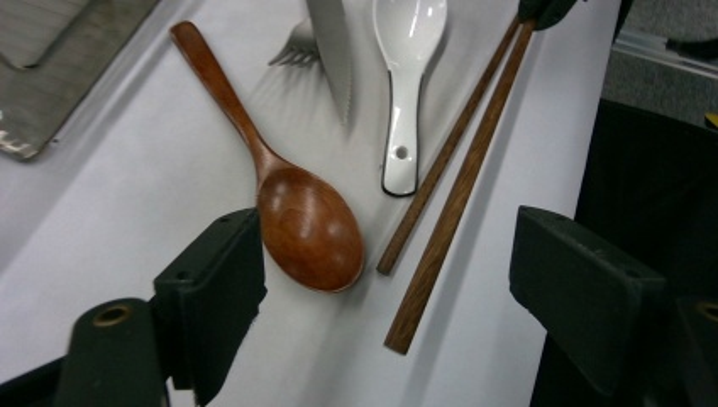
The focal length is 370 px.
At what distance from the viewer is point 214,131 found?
0.197m

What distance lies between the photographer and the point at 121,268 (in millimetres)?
170

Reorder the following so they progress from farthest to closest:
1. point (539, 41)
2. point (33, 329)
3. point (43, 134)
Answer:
1. point (539, 41)
2. point (43, 134)
3. point (33, 329)

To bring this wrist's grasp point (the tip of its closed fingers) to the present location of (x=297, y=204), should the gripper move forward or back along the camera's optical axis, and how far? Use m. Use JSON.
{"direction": "forward", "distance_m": 0.049}

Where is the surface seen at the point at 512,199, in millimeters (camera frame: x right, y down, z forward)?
(77, -2, 184)

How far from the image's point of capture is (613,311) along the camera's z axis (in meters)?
0.066

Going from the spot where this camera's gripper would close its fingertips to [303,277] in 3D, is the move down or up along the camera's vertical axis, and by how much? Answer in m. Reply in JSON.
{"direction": "down", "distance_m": 0.023}

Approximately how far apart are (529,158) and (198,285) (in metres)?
0.177

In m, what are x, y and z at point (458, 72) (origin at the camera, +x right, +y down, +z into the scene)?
(0.057, -0.076, 0.212)

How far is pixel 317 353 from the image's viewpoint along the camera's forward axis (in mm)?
158

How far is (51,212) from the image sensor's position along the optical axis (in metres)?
0.180

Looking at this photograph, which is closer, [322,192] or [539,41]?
[322,192]

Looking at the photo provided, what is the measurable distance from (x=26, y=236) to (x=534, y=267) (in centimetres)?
22.0

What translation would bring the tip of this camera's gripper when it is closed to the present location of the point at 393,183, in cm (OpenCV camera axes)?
(0.8, -1.7, 6.9)

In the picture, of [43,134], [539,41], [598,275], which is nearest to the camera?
[598,275]

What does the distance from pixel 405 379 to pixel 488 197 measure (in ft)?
0.309

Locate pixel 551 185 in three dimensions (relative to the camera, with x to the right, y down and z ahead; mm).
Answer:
(98, -9, 187)

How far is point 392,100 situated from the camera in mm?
192

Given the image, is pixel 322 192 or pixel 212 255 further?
pixel 322 192

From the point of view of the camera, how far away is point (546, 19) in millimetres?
173

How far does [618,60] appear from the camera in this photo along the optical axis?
96.8 cm

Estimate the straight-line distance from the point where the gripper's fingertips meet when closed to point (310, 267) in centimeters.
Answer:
5.2

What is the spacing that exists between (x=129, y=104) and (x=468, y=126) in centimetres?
18.7

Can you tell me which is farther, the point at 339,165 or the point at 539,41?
the point at 539,41

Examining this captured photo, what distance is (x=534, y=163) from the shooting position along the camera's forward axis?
19.1 centimetres

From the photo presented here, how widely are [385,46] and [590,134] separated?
122 mm

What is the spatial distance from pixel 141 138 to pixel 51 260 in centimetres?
7.2
